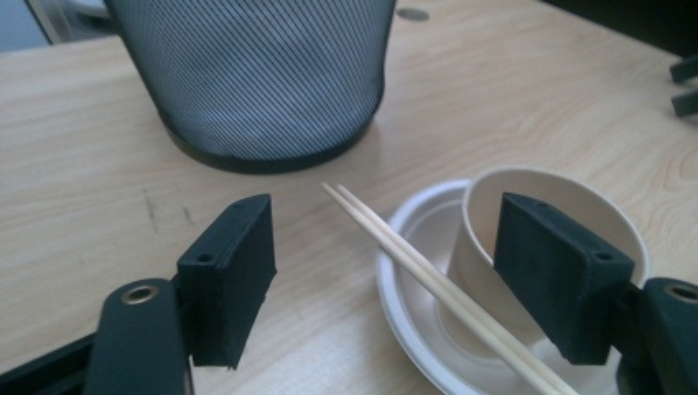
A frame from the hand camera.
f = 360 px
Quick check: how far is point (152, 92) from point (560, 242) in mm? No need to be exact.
Roughly 265 mm.

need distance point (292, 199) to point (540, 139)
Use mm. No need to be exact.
I'd say 239 mm.

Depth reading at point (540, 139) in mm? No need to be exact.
I'd estimate 333 mm.

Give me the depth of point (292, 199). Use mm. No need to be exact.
About 257 mm from the camera.

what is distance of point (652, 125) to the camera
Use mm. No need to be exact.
363 mm or so.

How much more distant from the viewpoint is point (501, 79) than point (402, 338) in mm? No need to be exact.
That's about 247 mm.

